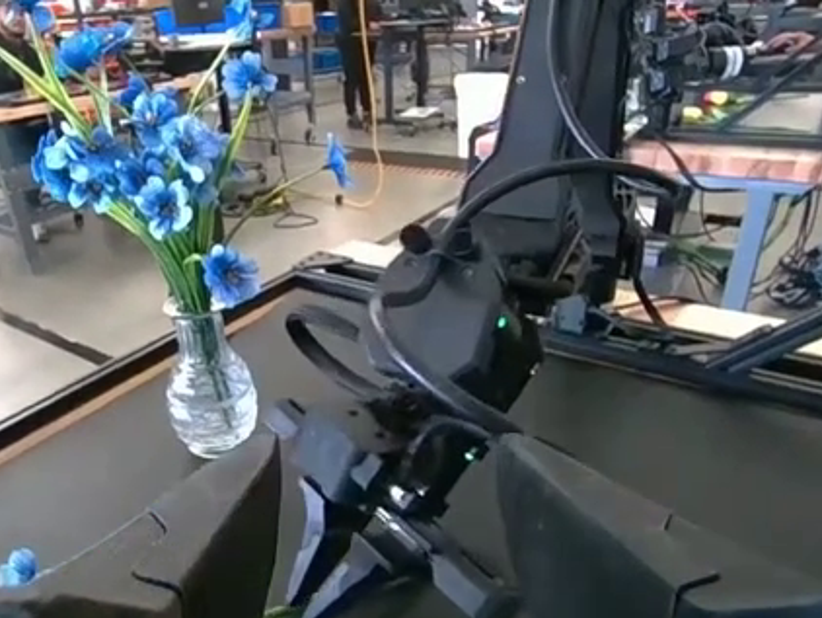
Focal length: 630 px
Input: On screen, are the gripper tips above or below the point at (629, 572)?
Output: In the image, the gripper tips are above the point at (629, 572).
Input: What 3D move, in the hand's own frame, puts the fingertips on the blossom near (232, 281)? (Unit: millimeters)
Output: Go 72 mm left, 27 mm down and 255 mm forward.
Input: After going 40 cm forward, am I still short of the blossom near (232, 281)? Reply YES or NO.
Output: NO
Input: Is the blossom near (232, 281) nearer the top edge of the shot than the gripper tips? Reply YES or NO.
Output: YES.
